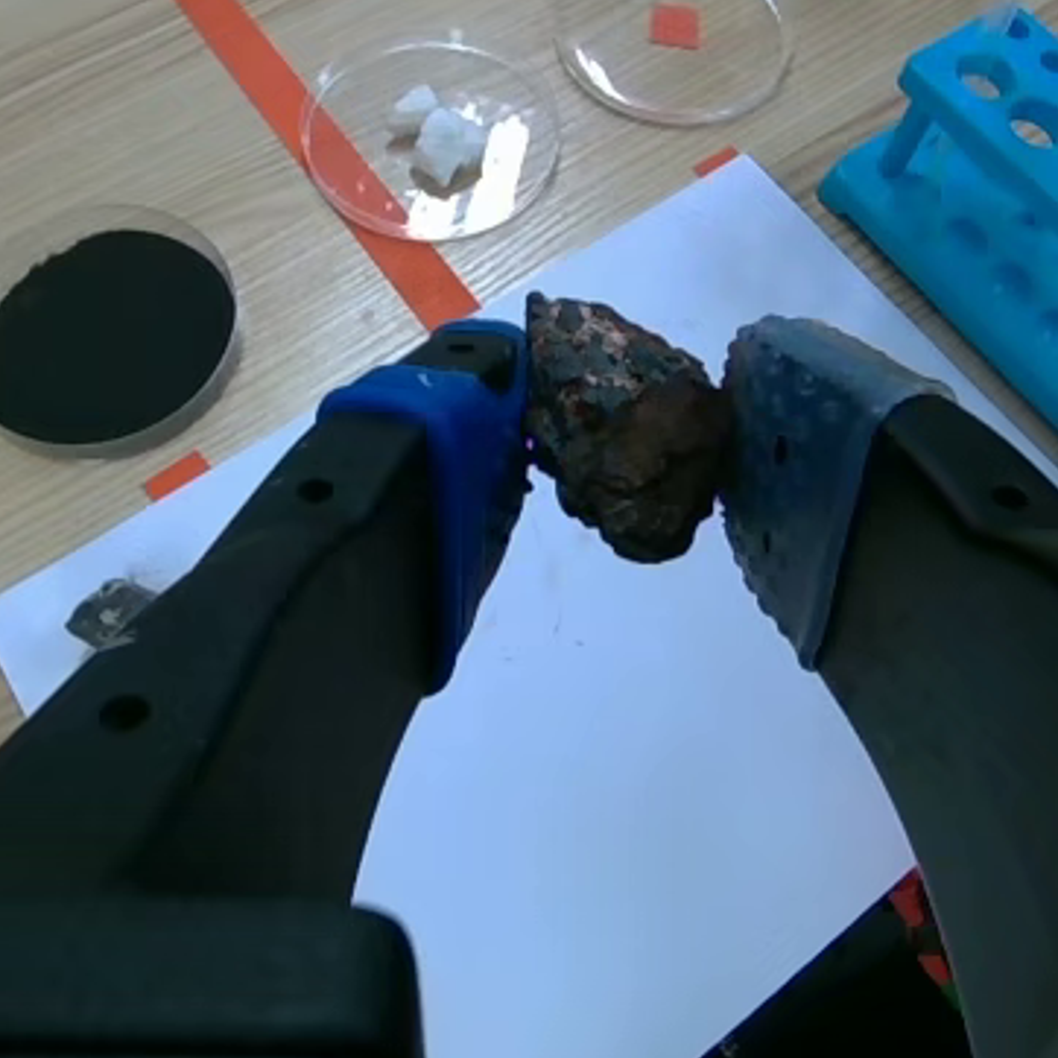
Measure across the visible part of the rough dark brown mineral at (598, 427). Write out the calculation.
Actual size ≈ 2.5 cm
Edge pixels: (524, 426), (728, 431)
Apparent size = √((728 - 524)² + (431 - 426)²) = 204 px
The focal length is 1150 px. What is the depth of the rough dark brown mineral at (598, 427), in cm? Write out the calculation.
Depth = focal length · actual size / apparent size = 1150 · 2.5 / 204 = 14.1 cm
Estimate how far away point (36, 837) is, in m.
0.067
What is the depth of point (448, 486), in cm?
11.5
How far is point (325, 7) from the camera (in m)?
0.442
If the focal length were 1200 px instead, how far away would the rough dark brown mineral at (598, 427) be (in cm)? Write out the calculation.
Depth = focal length · actual size / apparent size = 1200 · 2.5 / 204 = 14.7 cm
